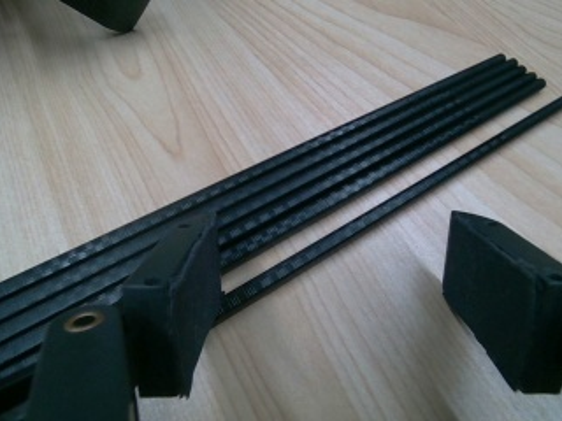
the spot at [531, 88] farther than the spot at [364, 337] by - 3.9 cm
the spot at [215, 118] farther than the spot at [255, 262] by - 3.1 cm
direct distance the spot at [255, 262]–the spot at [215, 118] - 6.1 cm
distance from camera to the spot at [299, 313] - 10.4 cm
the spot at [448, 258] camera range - 9.6 cm
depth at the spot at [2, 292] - 10.9 cm
